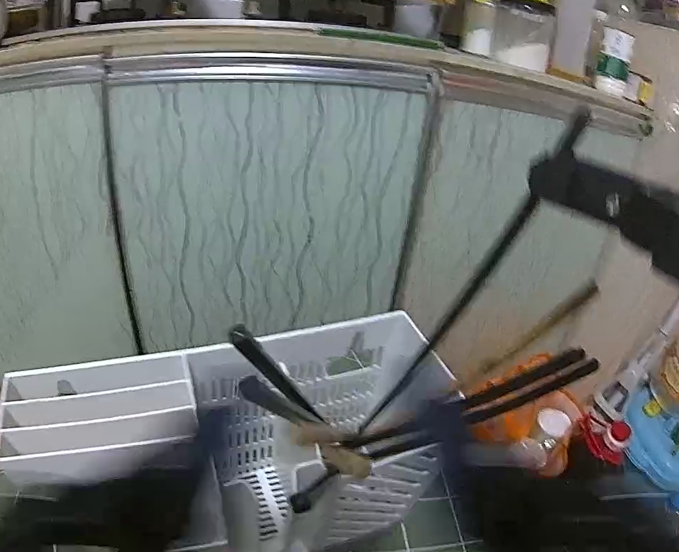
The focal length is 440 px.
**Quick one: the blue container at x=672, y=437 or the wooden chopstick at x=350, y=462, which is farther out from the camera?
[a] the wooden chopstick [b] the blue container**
[b]

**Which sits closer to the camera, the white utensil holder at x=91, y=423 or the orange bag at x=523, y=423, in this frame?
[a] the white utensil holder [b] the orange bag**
[a]

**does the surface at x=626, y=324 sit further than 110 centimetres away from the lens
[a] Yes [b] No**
[b]

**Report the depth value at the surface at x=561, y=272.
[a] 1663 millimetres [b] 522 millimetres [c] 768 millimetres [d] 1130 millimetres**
[c]

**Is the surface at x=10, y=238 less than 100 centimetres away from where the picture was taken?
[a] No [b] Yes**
[b]

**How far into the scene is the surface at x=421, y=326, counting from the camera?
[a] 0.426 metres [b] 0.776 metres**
[b]

